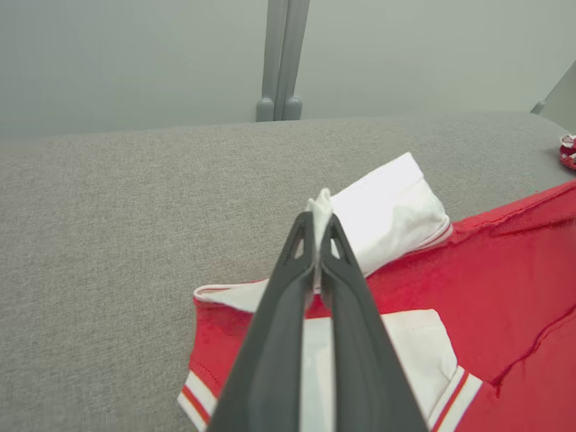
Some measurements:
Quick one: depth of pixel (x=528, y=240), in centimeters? 28 cm
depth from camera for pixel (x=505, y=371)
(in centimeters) 20 cm
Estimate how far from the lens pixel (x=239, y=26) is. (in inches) 20 in
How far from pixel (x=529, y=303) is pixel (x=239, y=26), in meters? 0.59 m
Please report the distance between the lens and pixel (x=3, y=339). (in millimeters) 175 mm
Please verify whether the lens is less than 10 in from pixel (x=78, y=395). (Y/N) Y
